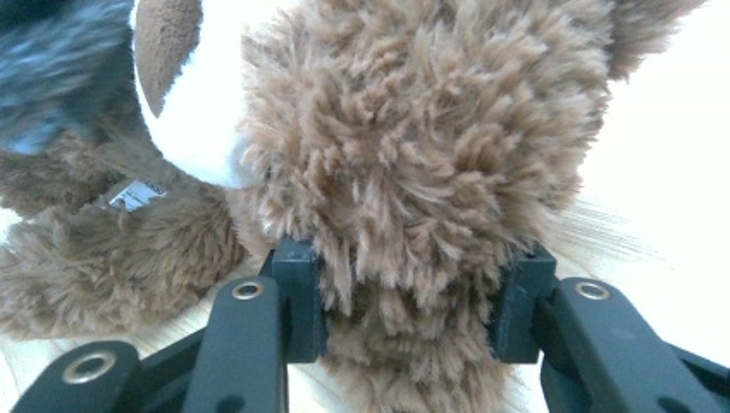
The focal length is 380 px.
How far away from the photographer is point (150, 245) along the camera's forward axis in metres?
0.161

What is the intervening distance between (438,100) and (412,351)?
0.053 meters

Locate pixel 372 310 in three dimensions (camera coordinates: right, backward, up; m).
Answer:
(0.002, -0.079, -0.022)

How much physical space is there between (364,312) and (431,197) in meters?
0.029

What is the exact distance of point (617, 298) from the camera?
68mm

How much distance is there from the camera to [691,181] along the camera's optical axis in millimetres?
125

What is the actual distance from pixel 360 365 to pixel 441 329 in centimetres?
2.1

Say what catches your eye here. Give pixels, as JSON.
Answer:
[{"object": "white label", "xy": [136, 197]}]

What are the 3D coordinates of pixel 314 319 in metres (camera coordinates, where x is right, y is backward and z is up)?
(-0.010, -0.076, -0.023)

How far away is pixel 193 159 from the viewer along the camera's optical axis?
84 mm

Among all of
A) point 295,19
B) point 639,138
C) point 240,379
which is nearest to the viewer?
point 240,379

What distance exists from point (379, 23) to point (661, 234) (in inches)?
4.37

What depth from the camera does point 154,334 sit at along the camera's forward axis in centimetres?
16.6

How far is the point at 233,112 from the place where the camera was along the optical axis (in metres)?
0.081

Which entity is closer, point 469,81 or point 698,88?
point 469,81

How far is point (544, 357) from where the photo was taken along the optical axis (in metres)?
0.072

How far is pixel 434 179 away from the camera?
70 millimetres

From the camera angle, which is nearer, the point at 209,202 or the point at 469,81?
the point at 469,81
